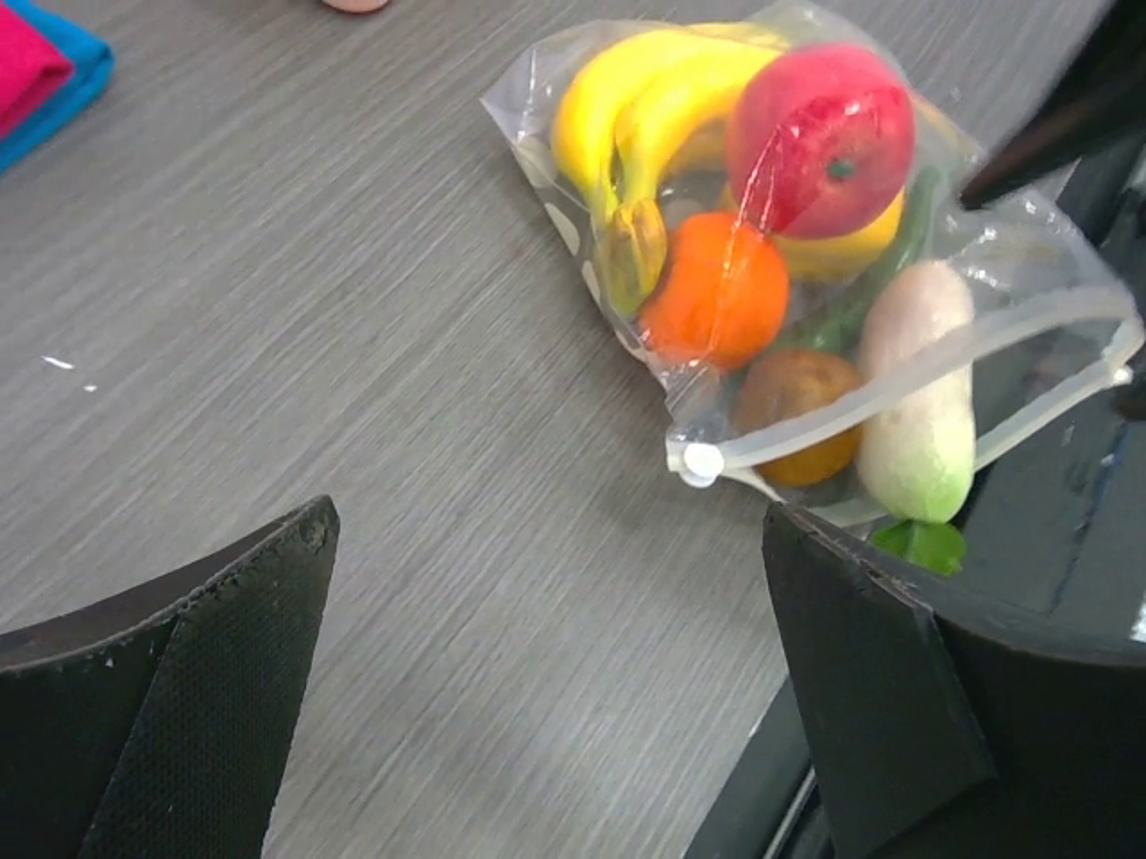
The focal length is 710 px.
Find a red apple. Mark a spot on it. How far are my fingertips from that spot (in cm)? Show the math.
Where the fingertips would meet: pixel (558, 519), depth ~ 14.9 cm
Red apple: pixel (821, 126), depth ~ 26.7 cm
Ahead = object depth - fingertip depth = 26.7 - 14.9 = 11.8 cm
Right of the fingertips ~ 9.7 cm
Down from the fingertips ~ -13.6 cm
Total distance = sqrt(ahead**2 + right**2 + down**2) = sqrt(11.8**2 + 9.7**2 + (-13.6)**2) = 20.5 cm
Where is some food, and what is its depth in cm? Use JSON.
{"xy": [790, 383], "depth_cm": 29.2}
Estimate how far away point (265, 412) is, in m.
0.306
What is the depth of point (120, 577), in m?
0.273
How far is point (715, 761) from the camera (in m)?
0.300
